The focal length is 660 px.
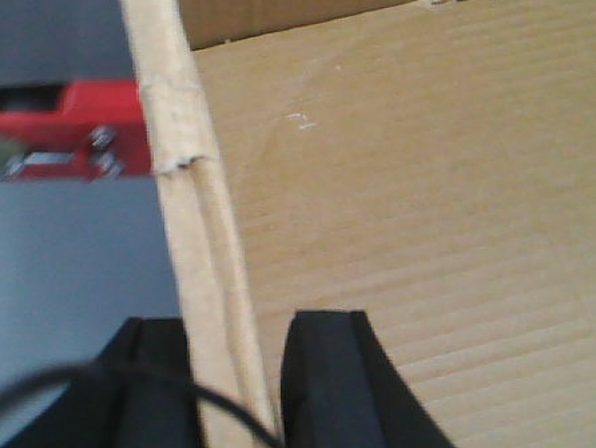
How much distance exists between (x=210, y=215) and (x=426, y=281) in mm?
204

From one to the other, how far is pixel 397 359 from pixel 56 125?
340mm

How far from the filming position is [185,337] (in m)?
0.104

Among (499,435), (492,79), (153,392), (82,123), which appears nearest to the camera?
(153,392)

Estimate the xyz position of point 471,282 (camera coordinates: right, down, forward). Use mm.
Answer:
(74, 25, 298)

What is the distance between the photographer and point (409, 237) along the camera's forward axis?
30.3 centimetres

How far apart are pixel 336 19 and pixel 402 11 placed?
0.116ft

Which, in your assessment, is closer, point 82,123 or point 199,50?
point 199,50

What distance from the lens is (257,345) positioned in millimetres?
102

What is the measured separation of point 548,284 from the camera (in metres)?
0.302

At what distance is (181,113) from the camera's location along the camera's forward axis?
0.104m

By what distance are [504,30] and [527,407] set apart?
184 mm

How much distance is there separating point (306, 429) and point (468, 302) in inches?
8.74

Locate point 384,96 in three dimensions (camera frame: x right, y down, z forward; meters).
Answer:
(0.042, -0.062, 0.326)

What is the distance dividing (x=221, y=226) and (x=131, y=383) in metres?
0.028

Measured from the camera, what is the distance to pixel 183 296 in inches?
3.88

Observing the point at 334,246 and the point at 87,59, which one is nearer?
the point at 334,246

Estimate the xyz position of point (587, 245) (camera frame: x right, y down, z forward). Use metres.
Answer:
(0.127, 0.009, 0.310)

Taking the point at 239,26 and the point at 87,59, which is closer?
the point at 239,26

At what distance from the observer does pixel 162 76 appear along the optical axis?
101 millimetres

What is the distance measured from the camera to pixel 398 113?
0.324 meters

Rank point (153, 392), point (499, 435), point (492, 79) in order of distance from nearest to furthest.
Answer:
1. point (153, 392)
2. point (499, 435)
3. point (492, 79)

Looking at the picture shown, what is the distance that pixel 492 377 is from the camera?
28.6 cm
